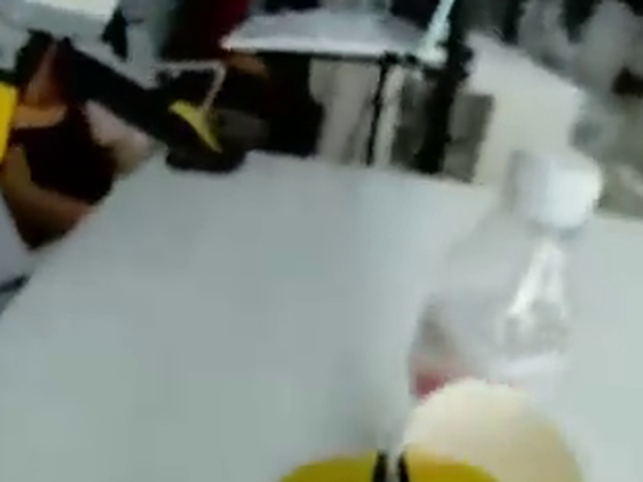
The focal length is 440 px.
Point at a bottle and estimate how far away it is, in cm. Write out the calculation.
Pixel: (494, 323)
Endpoints: (446, 266), (570, 292)
Apparent span = sqrt((570 - 446)^2 + (292 - 266)^2) = 127 px
True span: about 4.6 cm
Depth = focal length * true span / apparent span = 440 * 4.6 / 127 = 15.9 cm
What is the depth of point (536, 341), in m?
0.14
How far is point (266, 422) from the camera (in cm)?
22.6
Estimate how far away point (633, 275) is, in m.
0.44
